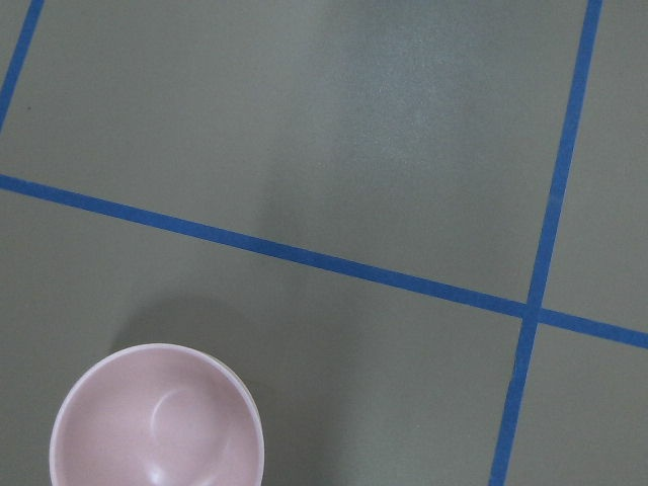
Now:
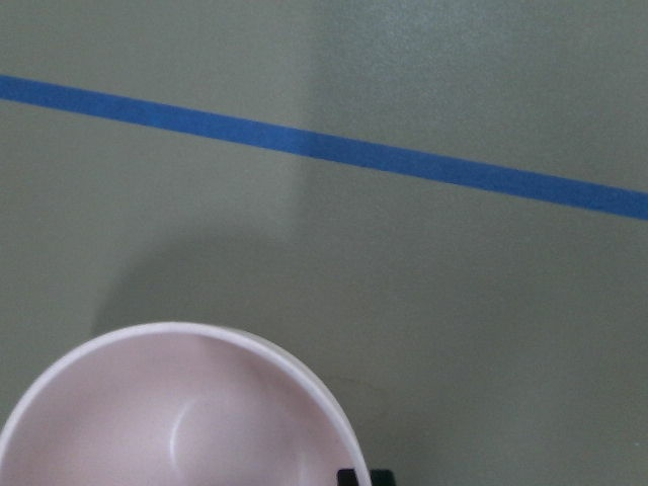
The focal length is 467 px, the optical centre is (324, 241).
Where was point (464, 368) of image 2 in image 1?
[320, 376]
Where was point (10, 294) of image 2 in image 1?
[51, 320]
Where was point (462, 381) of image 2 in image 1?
[319, 384]
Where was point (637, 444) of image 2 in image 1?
[418, 426]
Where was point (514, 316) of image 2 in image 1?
[350, 346]
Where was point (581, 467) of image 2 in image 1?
[386, 439]
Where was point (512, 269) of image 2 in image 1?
[350, 319]
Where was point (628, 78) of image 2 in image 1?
[417, 215]
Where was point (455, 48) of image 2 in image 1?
[324, 192]
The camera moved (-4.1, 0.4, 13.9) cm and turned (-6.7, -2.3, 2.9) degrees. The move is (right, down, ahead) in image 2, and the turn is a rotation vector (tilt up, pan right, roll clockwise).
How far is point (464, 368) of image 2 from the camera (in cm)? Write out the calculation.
Match in image 1: (320, 376)
Lens distortion: small
Corrected for the turn = (320, 376) rotated by (6.7, 2.3, -2.9) degrees = (344, 318)
Shift in x = 344 - 464 = -120 px
Pixels from centre = 344 - 324 = 20 px
Depth = (focal length * move right - pixels from centre * move ahead) / shift = (467 * (-4.1) - 20 * 13.9) / (-120) = (-1914.7 - 278) / (-120) = -2192.7 / (-120) = 18.3 cm
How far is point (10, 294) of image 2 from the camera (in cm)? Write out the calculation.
Match in image 1: (51, 320)
Lens distortion: small
Corrected for the turn = (51, 320) rotated by (6.7, 2.3, -2.9) degrees = (82, 276)
Shift in x = 82 - 10 = 72 px
Pixels from centre = 82 - 324 = -242 px
Depth = (focal length * move right - pixels from centre * move ahead) / shift = (467 * (-4.1) - (-242) * 13.9) / 72 = (-1914.7 - (-3363.8)) / 72 = 1449.1 / 72 = 20.1 cm
